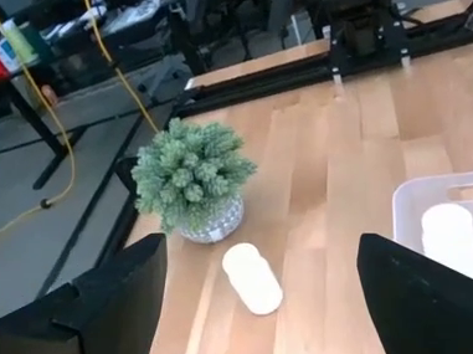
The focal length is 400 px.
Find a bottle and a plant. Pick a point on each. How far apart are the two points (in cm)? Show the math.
Bottle: at (246, 266), depth ≈ 38.1 cm
Plant: at (190, 172), depth ≈ 45.3 cm
Difference across the image ≈ 10.9 cm
Depth difference = 45.3 - 38.1 = 7.2 cm
Straight-line distance = √(difference across the image² + depth difference²) = √(10.9² + 7.2²) = 13.1 cm
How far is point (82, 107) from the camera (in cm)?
429.2
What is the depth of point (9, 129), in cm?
477.3
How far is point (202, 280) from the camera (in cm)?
48.6
